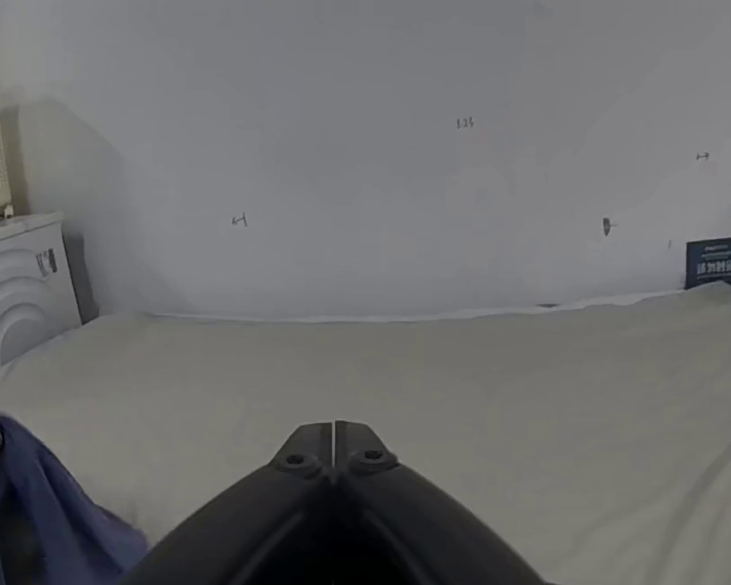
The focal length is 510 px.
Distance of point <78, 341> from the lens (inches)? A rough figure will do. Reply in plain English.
In this image, the depth of point <78, 341> is roughly 47 in.
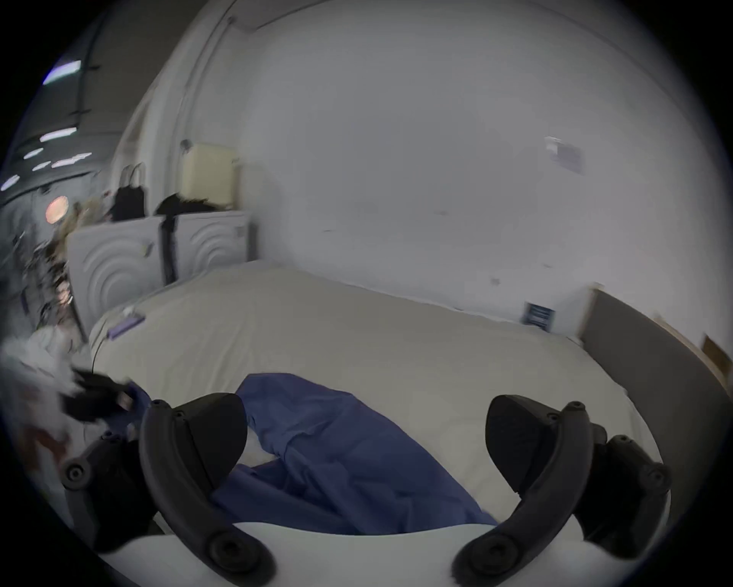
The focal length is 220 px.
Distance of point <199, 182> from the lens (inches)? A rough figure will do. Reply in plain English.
In this image, the depth of point <199, 182> is roughly 40 in.
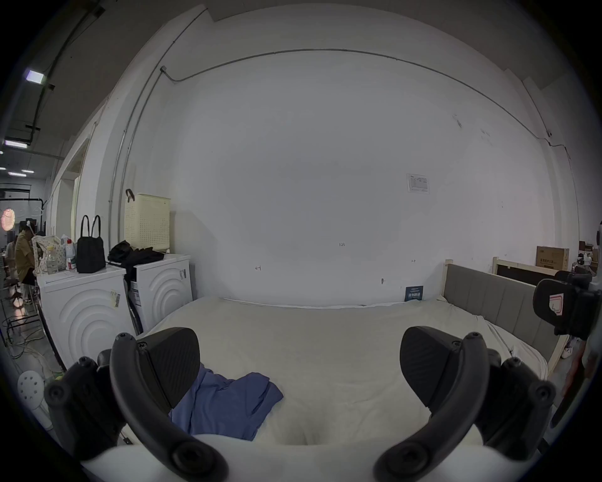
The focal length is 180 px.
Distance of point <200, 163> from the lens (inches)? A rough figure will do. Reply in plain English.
In this image, the depth of point <200, 163> is roughly 54 in.
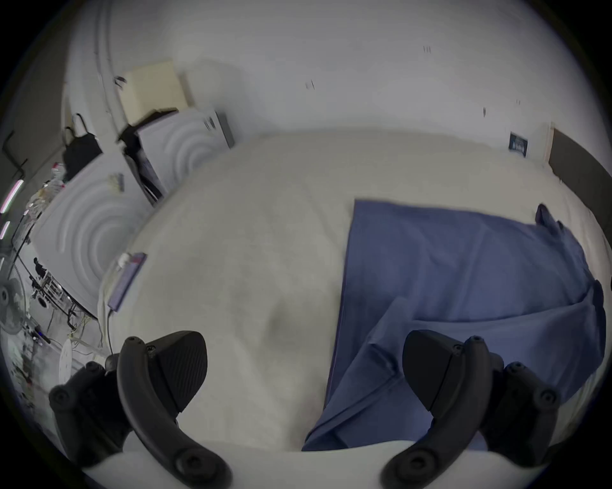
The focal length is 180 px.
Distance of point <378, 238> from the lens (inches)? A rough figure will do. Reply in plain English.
In this image, the depth of point <378, 238> is roughly 9 in.
